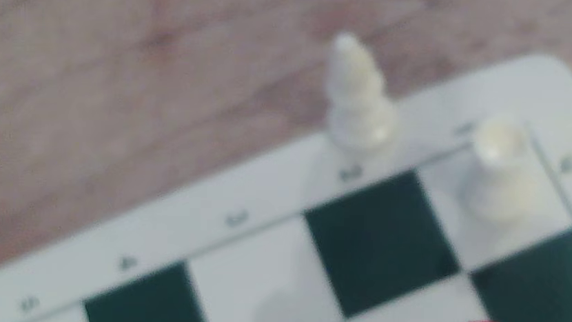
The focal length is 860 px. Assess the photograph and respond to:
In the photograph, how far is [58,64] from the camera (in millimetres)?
309

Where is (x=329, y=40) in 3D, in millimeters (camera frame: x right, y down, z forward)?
(15, -41, 290)

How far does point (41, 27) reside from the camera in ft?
1.051

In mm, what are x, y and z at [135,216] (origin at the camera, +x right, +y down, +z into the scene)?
(-49, 18, 271)

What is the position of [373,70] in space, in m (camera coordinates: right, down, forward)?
(0.025, -0.026, 0.244)

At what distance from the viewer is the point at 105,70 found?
0.303 metres

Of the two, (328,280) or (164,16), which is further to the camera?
(164,16)

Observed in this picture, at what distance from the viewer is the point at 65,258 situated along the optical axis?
0.881ft

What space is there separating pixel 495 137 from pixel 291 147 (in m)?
0.070

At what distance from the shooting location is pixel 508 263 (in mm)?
240

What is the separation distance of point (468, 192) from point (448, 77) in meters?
0.049

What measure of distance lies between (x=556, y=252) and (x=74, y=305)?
14.9 cm

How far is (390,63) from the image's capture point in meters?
0.281

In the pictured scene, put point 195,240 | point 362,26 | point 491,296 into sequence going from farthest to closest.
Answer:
1. point 362,26
2. point 195,240
3. point 491,296

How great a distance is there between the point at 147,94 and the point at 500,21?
12.4 cm

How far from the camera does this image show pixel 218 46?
11.73 inches

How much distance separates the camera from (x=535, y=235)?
24.2 cm

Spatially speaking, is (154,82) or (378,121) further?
(154,82)

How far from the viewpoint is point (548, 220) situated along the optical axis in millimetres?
244

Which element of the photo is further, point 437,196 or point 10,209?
point 10,209

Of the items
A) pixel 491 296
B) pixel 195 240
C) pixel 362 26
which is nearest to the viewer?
pixel 491 296

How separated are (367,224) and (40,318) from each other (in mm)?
109

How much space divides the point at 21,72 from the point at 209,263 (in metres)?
0.116
